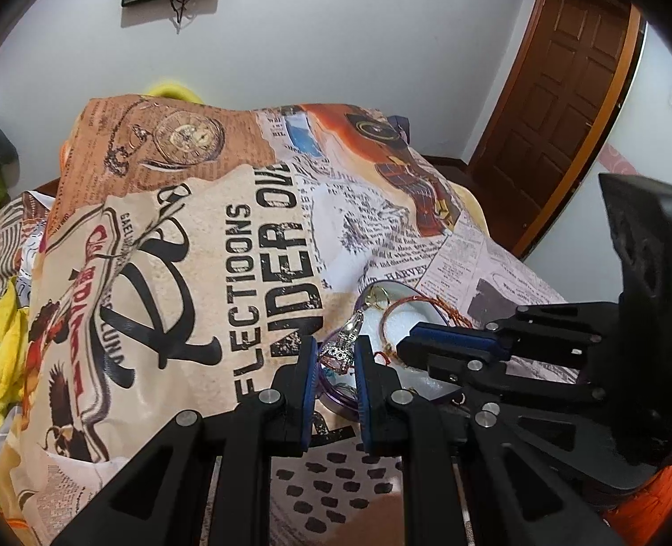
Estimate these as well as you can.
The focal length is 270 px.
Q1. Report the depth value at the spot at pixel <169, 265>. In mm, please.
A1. 182mm.

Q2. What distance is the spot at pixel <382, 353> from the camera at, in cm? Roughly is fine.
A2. 17cm.

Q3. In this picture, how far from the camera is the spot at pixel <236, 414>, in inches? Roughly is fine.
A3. 3in.

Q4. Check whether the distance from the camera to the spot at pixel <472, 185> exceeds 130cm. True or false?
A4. True.

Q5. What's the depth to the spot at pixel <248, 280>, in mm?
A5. 205mm.

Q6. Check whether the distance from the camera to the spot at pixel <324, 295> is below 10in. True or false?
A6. True.

